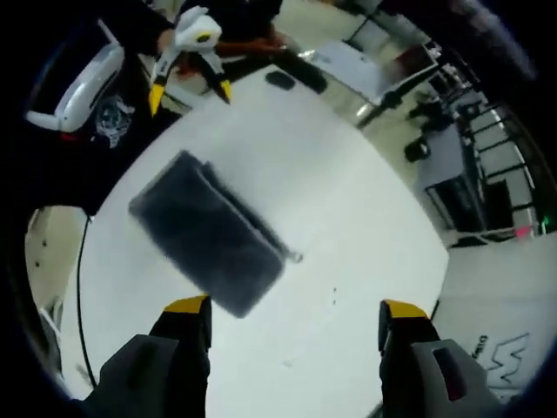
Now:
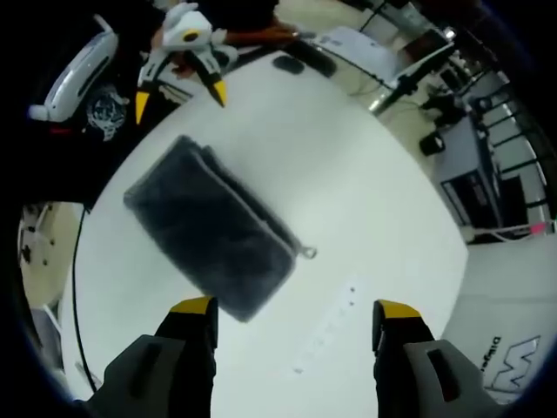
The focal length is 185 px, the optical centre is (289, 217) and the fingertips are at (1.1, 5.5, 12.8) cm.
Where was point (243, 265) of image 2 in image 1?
[238, 268]
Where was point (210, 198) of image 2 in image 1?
[209, 209]
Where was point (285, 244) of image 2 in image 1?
[275, 249]
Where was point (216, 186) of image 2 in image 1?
[215, 199]
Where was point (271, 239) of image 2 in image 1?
[262, 246]
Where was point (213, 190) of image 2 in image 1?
[212, 202]
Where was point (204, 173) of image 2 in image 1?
[204, 187]
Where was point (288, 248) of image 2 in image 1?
[277, 253]
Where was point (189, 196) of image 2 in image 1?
[190, 207]
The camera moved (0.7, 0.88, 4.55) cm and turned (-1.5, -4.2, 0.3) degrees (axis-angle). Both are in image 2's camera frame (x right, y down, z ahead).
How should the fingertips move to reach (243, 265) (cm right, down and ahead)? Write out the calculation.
Match in image 1: (238, 268)
Lens distortion: too large to triangulate
Depth ≈ 29.2 cm
Right of the camera ≈ -7.7 cm
Down from the camera ≈ 7.8 cm
Offset = (right, down, depth) − fingertips = (-7.7, 7.8, 29.2) − (1.1, 5.5, 12.8) = (-8.8, 2.3, 16.4) cm
Between the fingers? no
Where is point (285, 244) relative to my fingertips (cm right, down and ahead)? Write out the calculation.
Match in image 1: (275, 249)
Lens distortion: small
With the camera's turn undone = (275, 249) rotated by (1.5, 4.2, -0.3) degrees = (289, 244)
Parallax in x = 289 − 285 = 4 px, too small to triangulate
Depth ≈ 31.0 cm
Right of the camera = (x − centre x) × depth / focal length = (285 − 289) × 31.0 / 185 = -0.7 cm
Down from the camera = (y − centre y) × depth / focal length = (244 − 217) × 31.0 / 185 = 4.5 cm
Offset = (right, down, depth) − fingertips = (-0.7, 4.5, 31.0) − (1.1, 5.5, 12.8) = (-1.8, -1.0, 18.2) cm
Between the fingers? no
